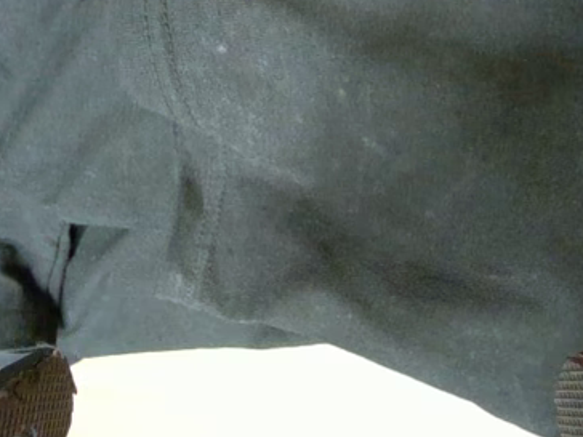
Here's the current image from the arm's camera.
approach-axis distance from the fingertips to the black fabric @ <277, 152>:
0.106 m
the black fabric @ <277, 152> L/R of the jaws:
left
